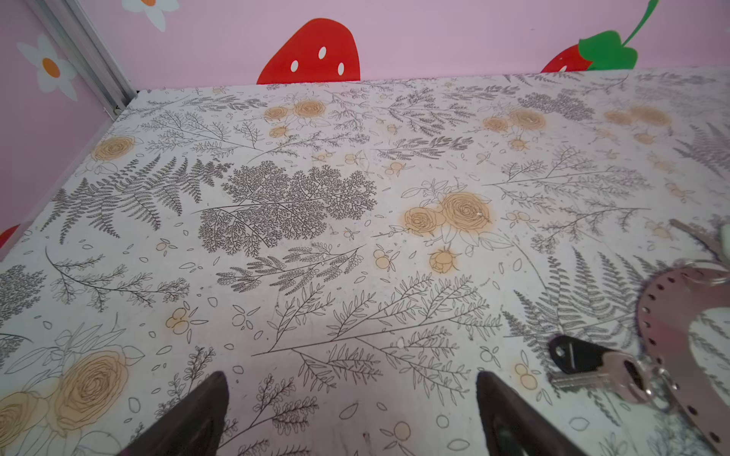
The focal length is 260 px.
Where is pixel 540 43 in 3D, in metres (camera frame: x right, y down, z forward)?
(0.273, -0.269, 0.374)

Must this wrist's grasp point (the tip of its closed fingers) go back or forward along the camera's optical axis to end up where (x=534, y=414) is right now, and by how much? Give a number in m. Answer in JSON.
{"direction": "back", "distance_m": 0.023}

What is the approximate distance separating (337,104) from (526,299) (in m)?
0.283

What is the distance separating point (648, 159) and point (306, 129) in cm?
35.6

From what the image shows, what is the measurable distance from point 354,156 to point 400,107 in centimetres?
10.6

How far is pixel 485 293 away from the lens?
17.8cm

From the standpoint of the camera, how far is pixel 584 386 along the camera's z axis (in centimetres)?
14.6

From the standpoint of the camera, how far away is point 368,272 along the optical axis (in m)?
0.188

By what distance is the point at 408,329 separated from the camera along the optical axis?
0.165 metres

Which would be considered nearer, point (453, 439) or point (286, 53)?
point (453, 439)

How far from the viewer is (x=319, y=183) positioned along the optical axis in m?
0.242

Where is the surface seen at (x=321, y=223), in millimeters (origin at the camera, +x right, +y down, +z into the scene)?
(-28, -13, 214)

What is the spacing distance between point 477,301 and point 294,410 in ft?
0.431

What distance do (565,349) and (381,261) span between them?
12.5 cm

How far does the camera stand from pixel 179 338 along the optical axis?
16.3 centimetres

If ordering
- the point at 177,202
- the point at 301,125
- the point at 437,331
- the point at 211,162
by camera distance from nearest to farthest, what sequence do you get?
the point at 437,331, the point at 177,202, the point at 211,162, the point at 301,125

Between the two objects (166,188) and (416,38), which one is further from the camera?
(416,38)

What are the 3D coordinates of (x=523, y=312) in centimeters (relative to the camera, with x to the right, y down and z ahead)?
(11.3, 4.6, 17.0)

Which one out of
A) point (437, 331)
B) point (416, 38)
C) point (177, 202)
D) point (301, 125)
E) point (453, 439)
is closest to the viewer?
point (453, 439)

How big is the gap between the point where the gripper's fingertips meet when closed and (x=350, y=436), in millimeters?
61

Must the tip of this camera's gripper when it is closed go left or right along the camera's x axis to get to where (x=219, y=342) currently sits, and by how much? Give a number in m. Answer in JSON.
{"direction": "left", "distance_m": 0.084}

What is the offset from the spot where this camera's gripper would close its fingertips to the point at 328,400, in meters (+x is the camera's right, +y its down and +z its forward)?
(-0.014, 0.033, 0.049)

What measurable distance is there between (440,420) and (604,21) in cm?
53.4

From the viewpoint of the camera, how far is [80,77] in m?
0.328

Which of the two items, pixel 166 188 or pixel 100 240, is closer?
pixel 100 240

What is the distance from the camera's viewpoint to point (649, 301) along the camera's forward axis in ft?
0.569

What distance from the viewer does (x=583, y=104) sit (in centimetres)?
31.6
